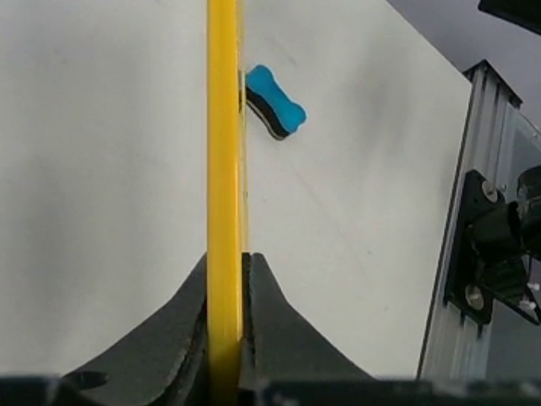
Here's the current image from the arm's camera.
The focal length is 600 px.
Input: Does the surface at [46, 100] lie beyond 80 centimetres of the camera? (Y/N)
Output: N
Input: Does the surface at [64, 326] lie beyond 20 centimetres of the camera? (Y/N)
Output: Y
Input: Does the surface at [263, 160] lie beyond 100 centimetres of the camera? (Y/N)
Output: N
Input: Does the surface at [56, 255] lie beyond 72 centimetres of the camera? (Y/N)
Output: N
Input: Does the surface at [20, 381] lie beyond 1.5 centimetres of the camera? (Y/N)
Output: Y
